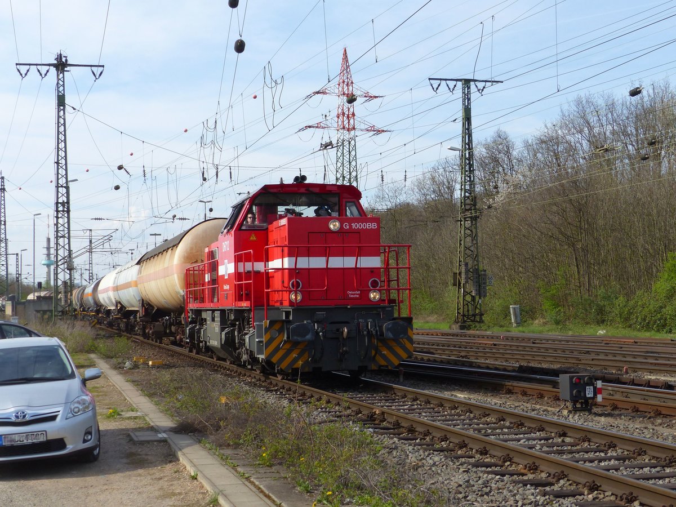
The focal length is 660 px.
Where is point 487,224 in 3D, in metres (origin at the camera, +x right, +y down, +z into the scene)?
(8.57, -1.66, 37.91)

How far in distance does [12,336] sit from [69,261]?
574 inches

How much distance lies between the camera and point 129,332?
100ft

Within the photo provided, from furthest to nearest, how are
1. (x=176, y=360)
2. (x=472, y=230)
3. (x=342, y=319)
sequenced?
(x=472, y=230), (x=176, y=360), (x=342, y=319)

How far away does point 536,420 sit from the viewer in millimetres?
8281

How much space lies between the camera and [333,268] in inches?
462

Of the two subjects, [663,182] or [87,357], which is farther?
[663,182]

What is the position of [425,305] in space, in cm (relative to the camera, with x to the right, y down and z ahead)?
(564, 334, 4284)

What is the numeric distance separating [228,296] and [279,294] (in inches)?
68.2

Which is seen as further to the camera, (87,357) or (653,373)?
(87,357)

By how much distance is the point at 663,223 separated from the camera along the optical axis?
2880cm

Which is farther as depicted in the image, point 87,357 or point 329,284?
point 87,357

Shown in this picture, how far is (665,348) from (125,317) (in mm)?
22045

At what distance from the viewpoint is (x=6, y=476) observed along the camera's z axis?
21.1ft

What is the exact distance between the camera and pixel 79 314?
40.6 m

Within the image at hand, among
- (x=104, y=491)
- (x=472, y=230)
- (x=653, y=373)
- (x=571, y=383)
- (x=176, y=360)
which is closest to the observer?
(x=104, y=491)

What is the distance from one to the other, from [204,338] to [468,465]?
397 inches

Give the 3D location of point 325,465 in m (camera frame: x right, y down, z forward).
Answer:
(-0.11, 1.91, 5.97)

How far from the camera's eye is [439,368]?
15.2 m

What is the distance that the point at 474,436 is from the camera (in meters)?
7.40

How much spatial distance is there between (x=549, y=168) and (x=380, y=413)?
31.3m

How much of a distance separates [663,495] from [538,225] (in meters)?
30.0

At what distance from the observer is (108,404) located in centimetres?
1066
